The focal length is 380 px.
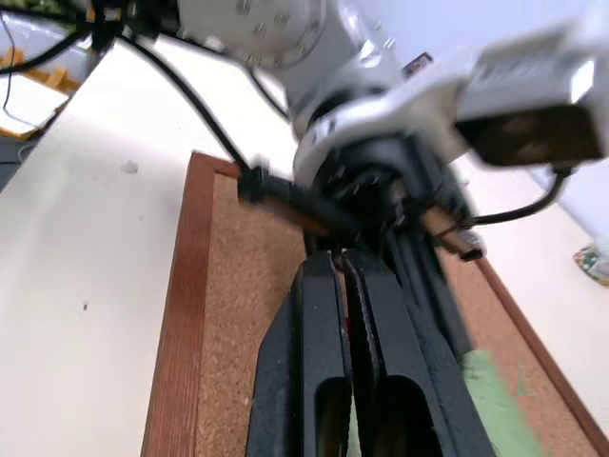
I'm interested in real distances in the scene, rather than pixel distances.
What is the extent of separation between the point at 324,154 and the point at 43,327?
0.143 m

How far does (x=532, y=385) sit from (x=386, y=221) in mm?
253

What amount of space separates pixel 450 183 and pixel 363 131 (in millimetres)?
36

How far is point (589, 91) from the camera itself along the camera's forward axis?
0.329 ft

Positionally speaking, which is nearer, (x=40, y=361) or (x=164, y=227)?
(x=40, y=361)

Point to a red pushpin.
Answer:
[347, 326]

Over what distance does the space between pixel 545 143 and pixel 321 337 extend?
0.320 feet

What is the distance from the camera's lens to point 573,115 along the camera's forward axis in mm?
104

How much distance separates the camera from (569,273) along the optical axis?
0.509 m

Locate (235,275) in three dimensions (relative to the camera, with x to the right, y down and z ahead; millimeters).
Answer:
(-37, 27, 215)

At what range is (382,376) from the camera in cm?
6.0

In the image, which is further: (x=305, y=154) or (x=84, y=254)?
(x=84, y=254)

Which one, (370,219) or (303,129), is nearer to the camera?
(370,219)

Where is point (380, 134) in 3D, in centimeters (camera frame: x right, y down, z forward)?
(2.9, -3.4, 13.5)

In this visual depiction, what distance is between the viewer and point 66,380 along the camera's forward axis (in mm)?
151

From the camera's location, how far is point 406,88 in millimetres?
129

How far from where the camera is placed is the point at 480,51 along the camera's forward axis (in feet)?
0.379

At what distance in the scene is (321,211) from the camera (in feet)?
0.406
